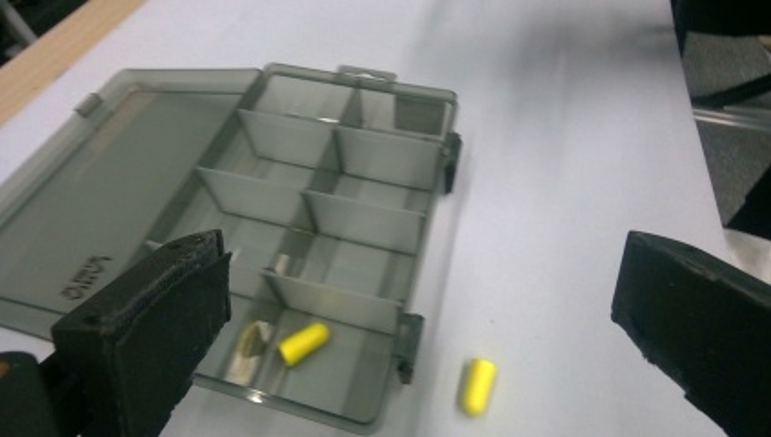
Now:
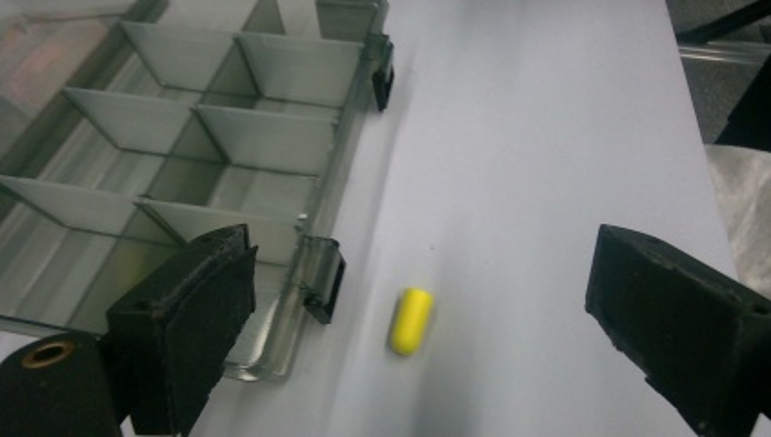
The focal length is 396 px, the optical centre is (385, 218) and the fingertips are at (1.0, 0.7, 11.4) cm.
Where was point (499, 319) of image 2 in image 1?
[550, 389]
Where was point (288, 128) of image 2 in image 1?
[384, 217]
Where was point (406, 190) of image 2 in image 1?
[469, 267]
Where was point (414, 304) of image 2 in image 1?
[480, 372]
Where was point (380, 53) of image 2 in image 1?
[453, 151]
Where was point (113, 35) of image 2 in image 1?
[230, 121]
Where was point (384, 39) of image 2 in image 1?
[456, 137]
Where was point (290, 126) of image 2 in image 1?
[385, 215]
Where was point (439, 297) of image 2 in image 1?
[499, 367]
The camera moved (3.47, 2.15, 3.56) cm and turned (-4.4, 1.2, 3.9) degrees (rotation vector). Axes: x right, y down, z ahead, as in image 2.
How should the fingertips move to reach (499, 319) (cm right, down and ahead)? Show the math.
In image 1: (550, 389)
Lens distortion: small
With the camera's turn undone = (550, 389) rotated by (4.4, -1.2, -3.9) degrees = (546, 342)
Parallax in x = 546 − 499 = 47 px
Pixels from centre = 546 − 385 = 161 px
Depth = (focal length × move right − pixels from centre × move ahead) / parallax = (396 × 3.47 − 161 × 3.56) / 47 = (1374.12 − 573.16) / 47 = 800.96 / 47 = 17.0 cm
Right of the camera = (x − centre x) × depth / focal length = (499 − 385) × 17.0 / 396 = 4.9 cm
Down from the camera = (y − centre y) × depth / focal length = (319 − 218) × 17.0 / 396 = 4.3 cm
Offset = (right, down, depth) − fingertips = (4.9, 4.3, 17.0) − (1.0, 0.7, 11.4) = (3.9, 3.6, 5.6) cm
Between the fingers? no
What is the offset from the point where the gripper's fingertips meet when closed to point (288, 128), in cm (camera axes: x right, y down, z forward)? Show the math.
In image 1: (384, 217)
Lens distortion: small
With the camera's turn undone = (384, 217) rotated by (4.4, -1.2, -3.9) degrees = (375, 187)
Parallax in x = 375 − 288 = 87 px
Pixels from centre = 375 − 385 = -10 px
Depth = (focal length × move right − pixels from centre × move ahead) / parallax = (396 × 3.47 − (-10) × 3.56) / 87 = (1374.12 − (-35.6)) / 87 = 1409.72 / 87 = 16.2 cm
Right of the camera = (x − centre x) × depth / focal length = (288 − 385) × 16.2 / 396 = -4.0 cm
Down from the camera = (y − centre y) × depth / focal length = (128 − 218) × 16.2 / 396 = -3.7 cm
Offset = (right, down, depth) − fingertips = (-4.0, -3.7, 16.2) − (1.0, 0.7, 11.4) = (-5.0, -4.4, 4.8) cm
Between the fingers? no
